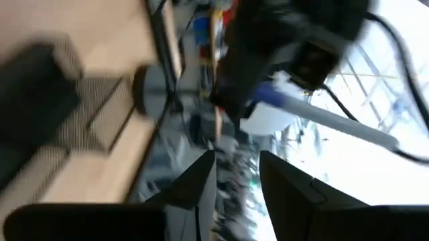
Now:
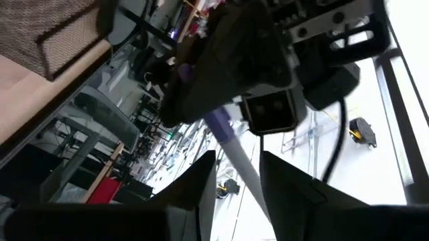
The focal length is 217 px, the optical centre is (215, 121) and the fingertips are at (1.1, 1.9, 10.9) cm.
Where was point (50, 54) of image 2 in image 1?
[100, 131]
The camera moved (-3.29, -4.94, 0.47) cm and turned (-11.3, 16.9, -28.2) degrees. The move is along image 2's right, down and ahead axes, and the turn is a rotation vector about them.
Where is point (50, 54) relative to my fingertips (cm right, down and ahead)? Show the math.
Match in image 1: (100, 131)
Lens distortion: small
With the camera's turn undone = (100, 131) rotated by (11.3, -16.9, 28.2) degrees = (19, -4)
Disparity in y = -4 - 54 = -58 px
Pixels from centre = -4 - 121 = -125 px
Depth = (focal length · move down - pixels from centre · move ahead) / disparity = (217 · (-4.94) - (-125) · 0.47) / (-58) = (-1071.98 - (-58.75)) / (-58) = -1013.23 / (-58) = 17.5 cm
Right of the camera ≈ -13.6 cm
Down from the camera ≈ -5.5 cm
From the fingertips = (right, down, depth) - fingertips = (-13.6, -5.5, 17.5) - (1.1, 1.9, 10.9) = (-14.7, -7.4, 6.6) cm
Between the fingers? no
